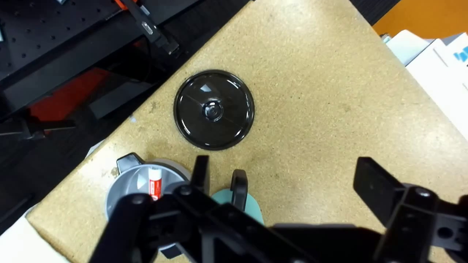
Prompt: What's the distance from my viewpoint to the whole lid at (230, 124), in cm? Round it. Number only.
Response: 41

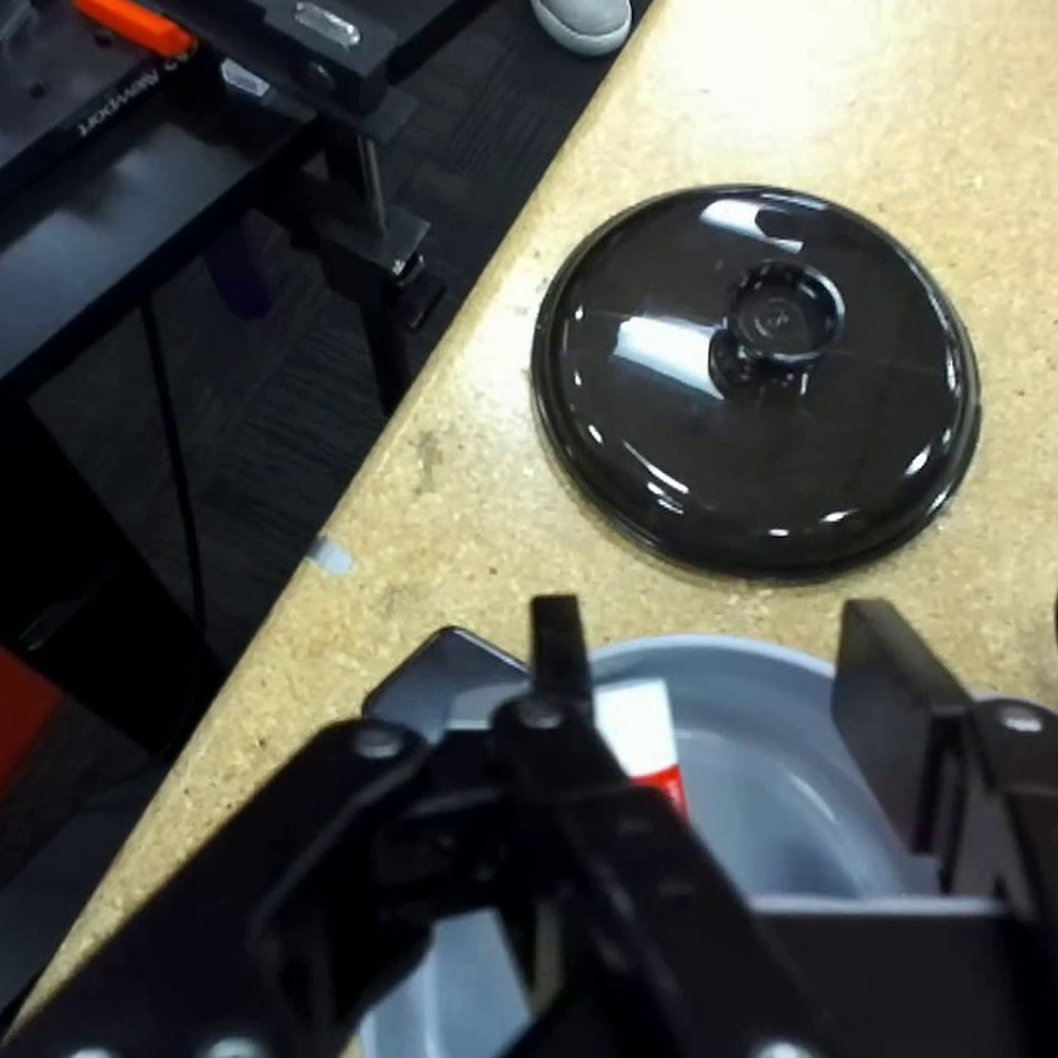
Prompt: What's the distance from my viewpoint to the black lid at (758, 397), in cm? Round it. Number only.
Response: 28

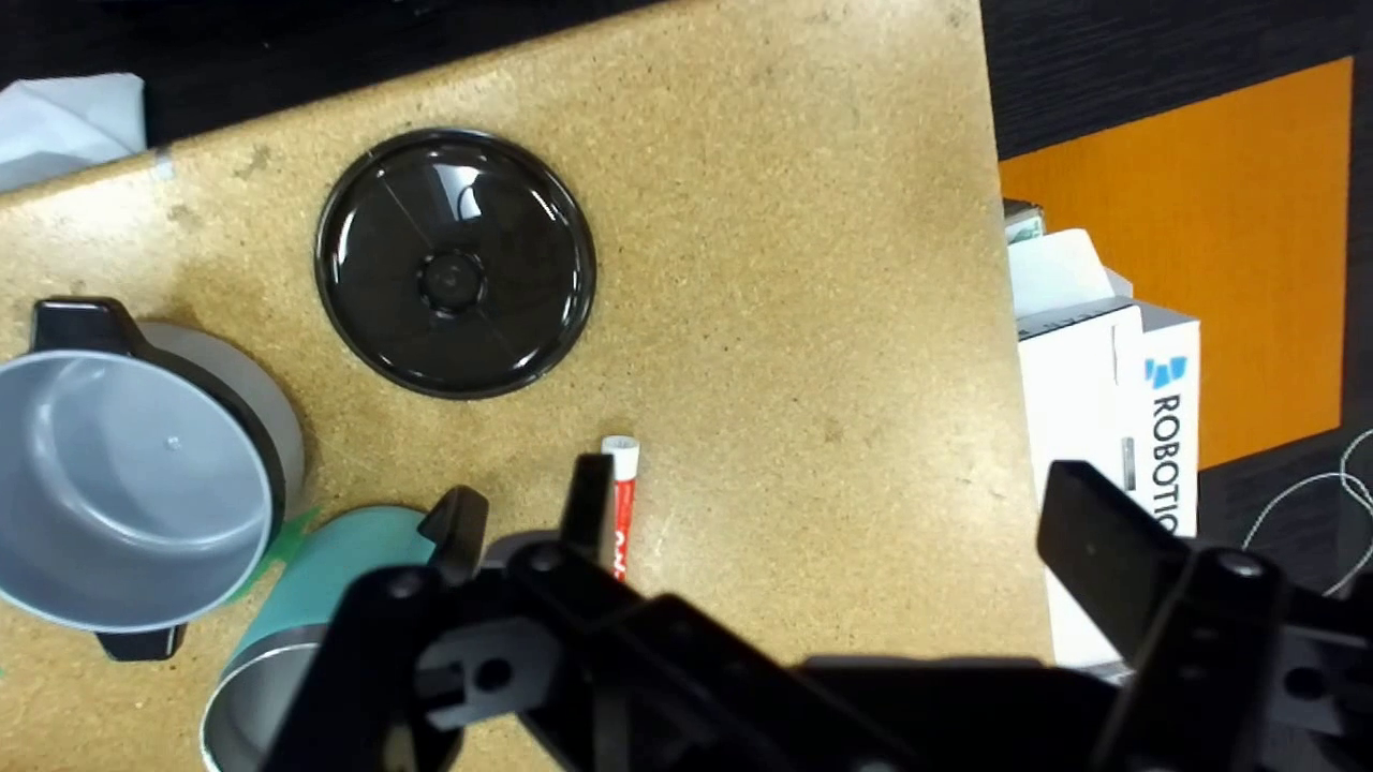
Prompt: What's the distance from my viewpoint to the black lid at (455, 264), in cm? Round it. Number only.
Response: 34

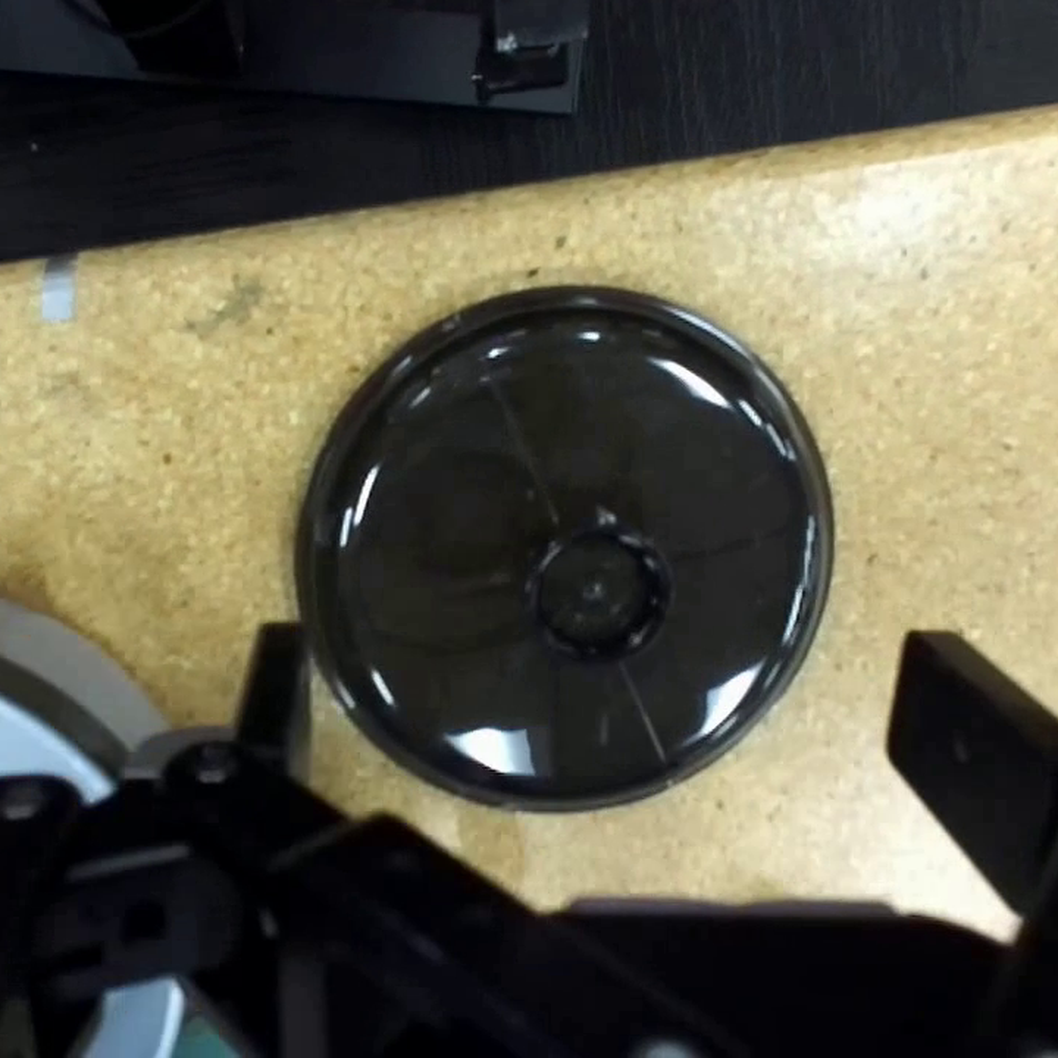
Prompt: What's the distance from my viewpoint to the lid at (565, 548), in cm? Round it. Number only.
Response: 24

